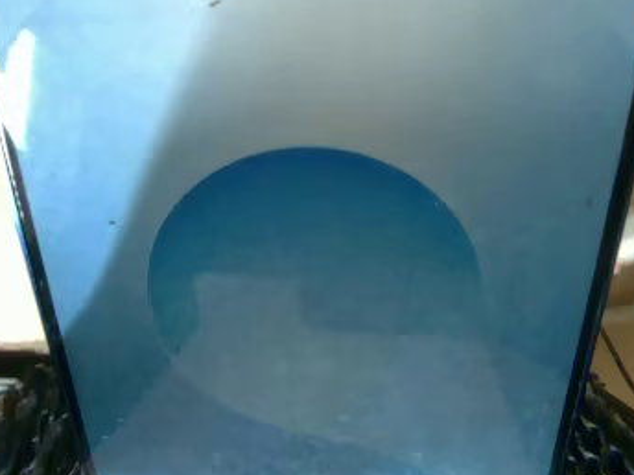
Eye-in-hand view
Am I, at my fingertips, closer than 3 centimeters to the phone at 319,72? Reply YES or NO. NO.
